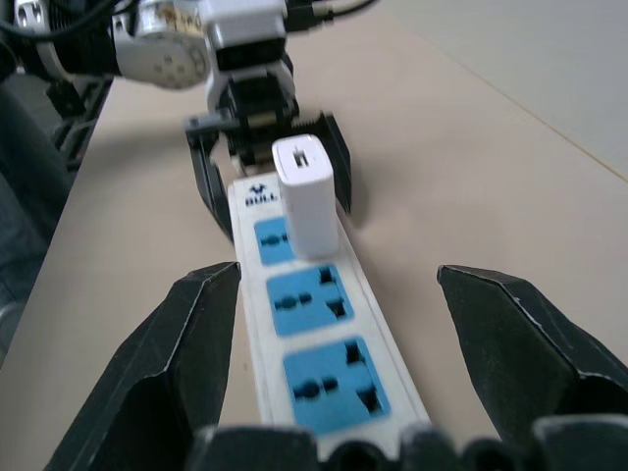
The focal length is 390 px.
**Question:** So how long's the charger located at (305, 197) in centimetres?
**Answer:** Maybe 5.7 cm.

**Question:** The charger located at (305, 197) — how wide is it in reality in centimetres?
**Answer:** Just about 2.2 cm.

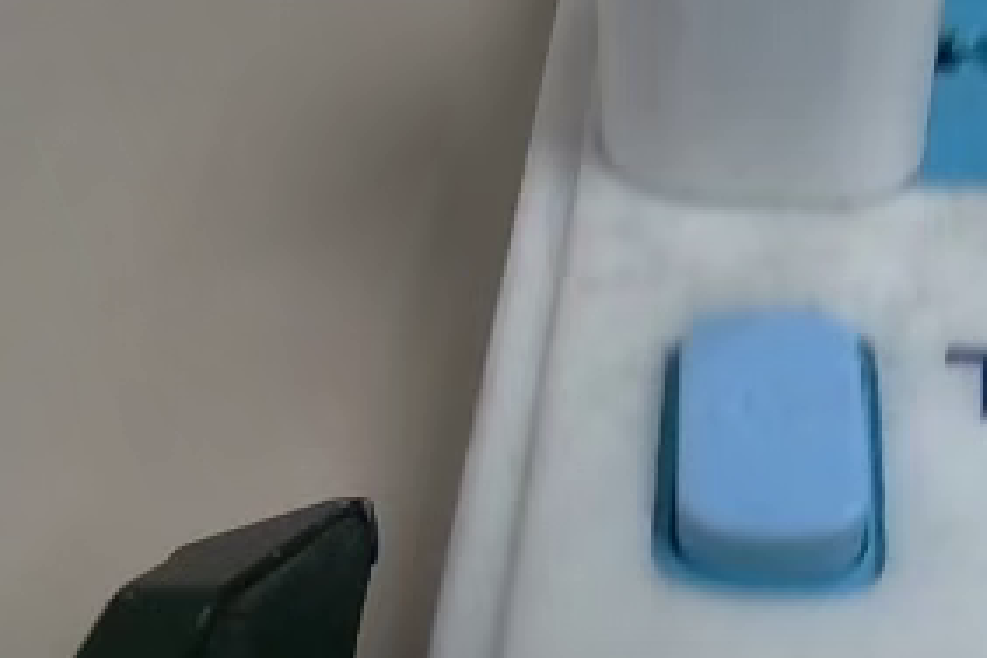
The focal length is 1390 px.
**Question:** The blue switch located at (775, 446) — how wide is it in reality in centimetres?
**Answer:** Just about 1.2 cm.

